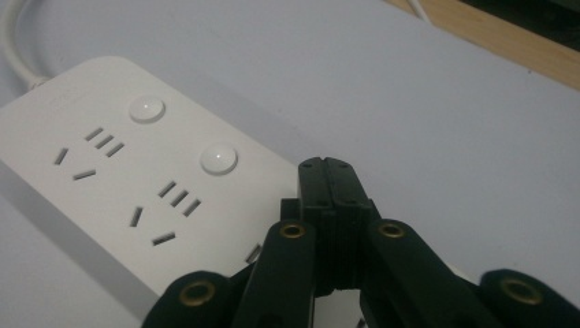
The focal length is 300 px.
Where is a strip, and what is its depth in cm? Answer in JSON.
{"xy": [125, 185], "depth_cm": 11.3}
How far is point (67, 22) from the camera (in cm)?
20.3
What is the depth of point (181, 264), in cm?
10.1
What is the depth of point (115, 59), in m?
0.15
